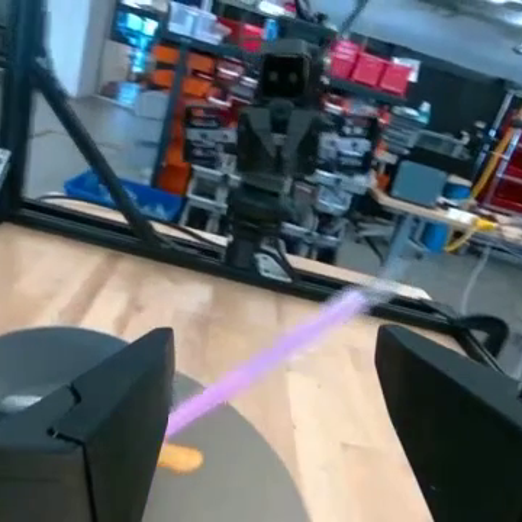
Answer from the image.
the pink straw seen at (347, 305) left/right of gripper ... right
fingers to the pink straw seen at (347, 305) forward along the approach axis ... 0.048 m
